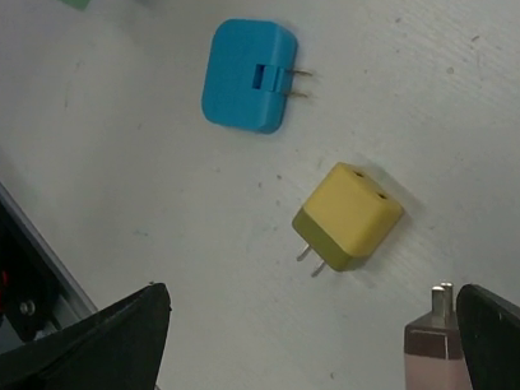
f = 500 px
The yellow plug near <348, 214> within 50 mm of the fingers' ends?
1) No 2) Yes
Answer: 1
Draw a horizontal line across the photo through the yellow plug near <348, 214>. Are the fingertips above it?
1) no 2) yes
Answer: 1
